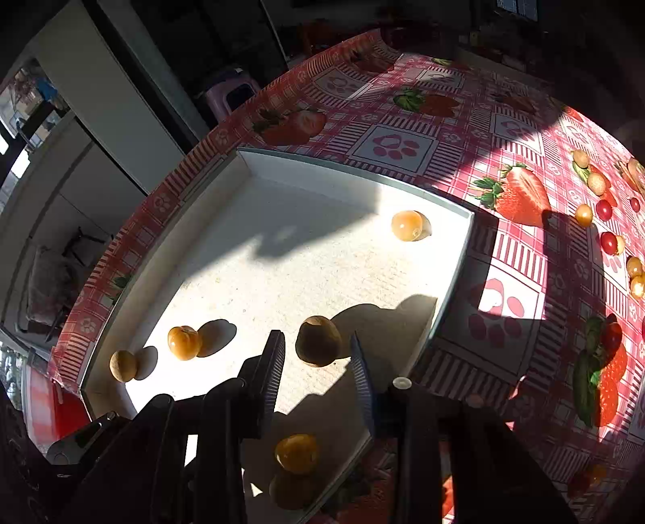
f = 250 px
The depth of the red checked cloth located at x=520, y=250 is 14 cm.
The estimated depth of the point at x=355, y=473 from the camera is 11 cm.
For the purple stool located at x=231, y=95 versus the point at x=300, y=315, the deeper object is the purple stool located at x=231, y=95.
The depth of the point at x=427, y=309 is 14 cm.
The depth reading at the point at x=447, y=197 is 17 cm.
